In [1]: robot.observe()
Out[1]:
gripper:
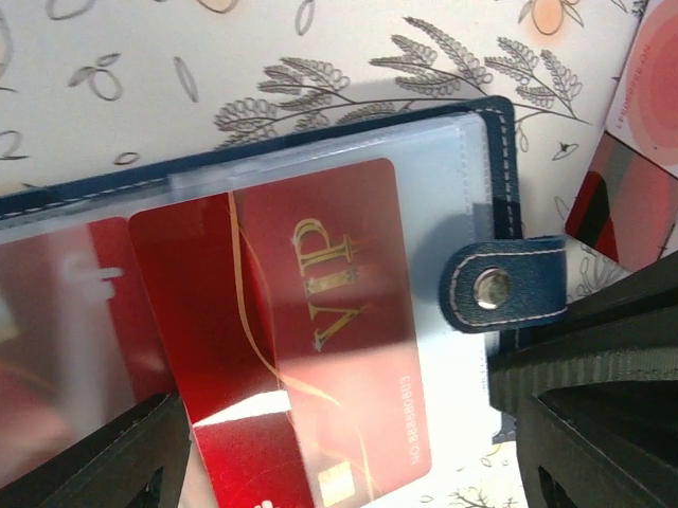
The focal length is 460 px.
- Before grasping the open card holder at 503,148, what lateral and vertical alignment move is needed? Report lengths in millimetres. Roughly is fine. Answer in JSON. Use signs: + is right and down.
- {"right_mm": 37, "down_mm": -47}
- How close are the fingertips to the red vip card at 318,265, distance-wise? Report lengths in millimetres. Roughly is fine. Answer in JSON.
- {"estimate_mm": 33}
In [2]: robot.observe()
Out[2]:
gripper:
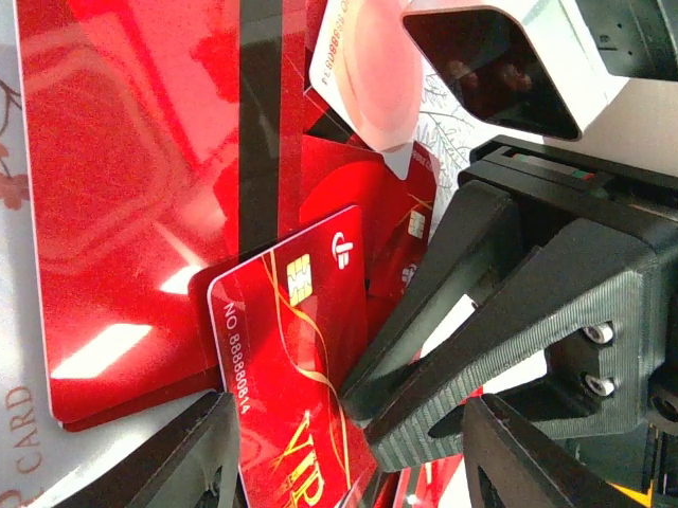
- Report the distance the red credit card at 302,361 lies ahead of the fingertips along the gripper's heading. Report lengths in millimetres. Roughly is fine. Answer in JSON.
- {"estimate_mm": 22}
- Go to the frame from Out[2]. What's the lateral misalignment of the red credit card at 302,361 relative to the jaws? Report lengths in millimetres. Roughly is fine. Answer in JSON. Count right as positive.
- {"right_mm": -13}
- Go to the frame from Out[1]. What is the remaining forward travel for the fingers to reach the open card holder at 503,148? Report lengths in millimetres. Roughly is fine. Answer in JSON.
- {"estimate_mm": 42}
